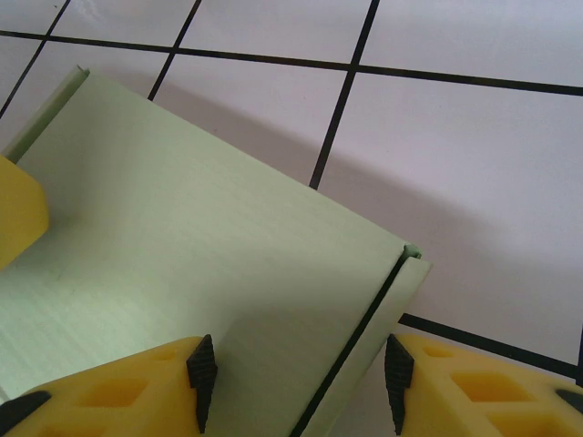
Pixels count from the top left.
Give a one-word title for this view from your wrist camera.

Gripping

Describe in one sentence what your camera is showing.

Yellow gripper fingers with black tips reach toward the raised edge of a pale green, flat-bottomed object lying on a light tiled floor with dark grout lines, with another yellow object partly visible at the left.

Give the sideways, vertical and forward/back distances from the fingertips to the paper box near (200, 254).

left 29 mm / up 16 mm / forward 24 mm

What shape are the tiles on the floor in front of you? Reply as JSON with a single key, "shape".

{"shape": "rectangular"}

